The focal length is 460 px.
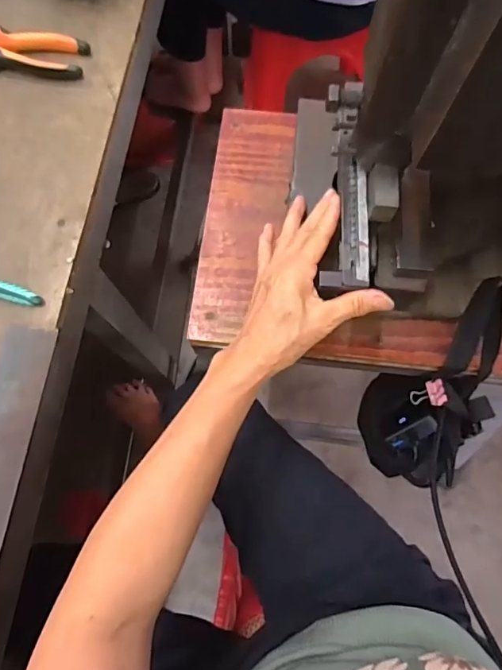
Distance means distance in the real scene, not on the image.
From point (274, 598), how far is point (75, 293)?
1.344 feet

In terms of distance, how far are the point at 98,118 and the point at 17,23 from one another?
0.179m

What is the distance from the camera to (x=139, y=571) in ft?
1.054

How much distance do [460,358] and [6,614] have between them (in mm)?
481

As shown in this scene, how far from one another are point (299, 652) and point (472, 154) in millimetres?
432

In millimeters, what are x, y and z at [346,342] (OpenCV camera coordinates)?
(100, 6, 472)

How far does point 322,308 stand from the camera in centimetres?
36.0

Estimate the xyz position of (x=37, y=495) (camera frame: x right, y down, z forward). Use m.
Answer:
(-0.199, 0.149, 0.447)

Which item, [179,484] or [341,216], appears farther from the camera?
[341,216]

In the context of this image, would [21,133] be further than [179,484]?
Yes

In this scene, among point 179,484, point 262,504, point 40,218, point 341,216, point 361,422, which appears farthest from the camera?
point 361,422

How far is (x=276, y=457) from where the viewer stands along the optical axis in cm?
52.1

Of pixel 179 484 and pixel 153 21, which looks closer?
pixel 179 484

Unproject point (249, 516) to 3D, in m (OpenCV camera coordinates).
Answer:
(-0.002, 0.206, 0.545)

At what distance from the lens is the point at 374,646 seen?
0.435 meters

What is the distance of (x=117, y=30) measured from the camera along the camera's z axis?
53.7cm

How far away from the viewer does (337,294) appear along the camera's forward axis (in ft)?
1.209

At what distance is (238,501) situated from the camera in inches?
21.37

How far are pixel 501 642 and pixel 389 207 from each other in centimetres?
98.1

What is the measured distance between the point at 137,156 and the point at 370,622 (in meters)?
1.109

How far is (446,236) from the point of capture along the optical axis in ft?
1.352

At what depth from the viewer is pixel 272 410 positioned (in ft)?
3.736

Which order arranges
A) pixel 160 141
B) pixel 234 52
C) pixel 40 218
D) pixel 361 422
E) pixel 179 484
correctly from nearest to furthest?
pixel 179 484
pixel 40 218
pixel 361 422
pixel 160 141
pixel 234 52
